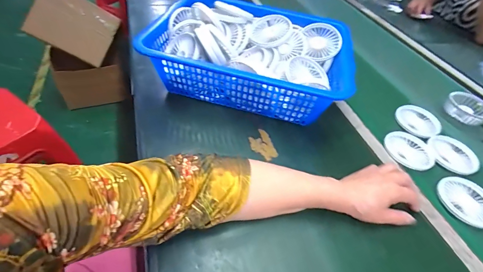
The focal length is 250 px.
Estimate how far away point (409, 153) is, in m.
0.49
